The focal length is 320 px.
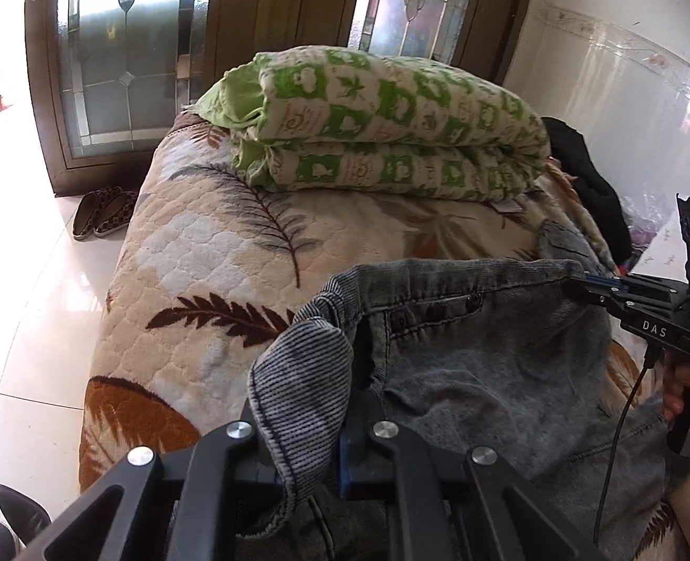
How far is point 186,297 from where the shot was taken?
0.220 meters

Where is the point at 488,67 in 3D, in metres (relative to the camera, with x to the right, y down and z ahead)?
(0.528, -0.737, 0.870)

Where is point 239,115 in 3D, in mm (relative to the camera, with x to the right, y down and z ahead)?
(-93, -151, 255)

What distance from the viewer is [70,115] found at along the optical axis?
2.125 feet

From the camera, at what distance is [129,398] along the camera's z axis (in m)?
0.164

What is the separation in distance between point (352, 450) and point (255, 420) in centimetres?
2.7

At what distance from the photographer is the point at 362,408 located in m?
0.091

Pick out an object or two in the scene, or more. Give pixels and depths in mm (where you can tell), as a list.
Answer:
- cream leaf-patterned bed blanket (210, 258): 248 mm
- grey-blue denim pants (488, 369)

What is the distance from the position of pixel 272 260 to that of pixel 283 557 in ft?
0.706

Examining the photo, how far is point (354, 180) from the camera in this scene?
33.3 centimetres

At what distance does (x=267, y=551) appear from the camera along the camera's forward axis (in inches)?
4.18

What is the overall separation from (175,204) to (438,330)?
27.4 centimetres

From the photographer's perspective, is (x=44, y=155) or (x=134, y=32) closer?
(x=134, y=32)

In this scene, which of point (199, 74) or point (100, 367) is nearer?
point (100, 367)

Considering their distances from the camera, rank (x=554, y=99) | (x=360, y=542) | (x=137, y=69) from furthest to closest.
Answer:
1. (x=554, y=99)
2. (x=137, y=69)
3. (x=360, y=542)

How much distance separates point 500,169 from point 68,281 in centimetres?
100.1

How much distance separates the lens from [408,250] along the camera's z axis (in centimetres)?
31.3

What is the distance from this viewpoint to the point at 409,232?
33.4 cm
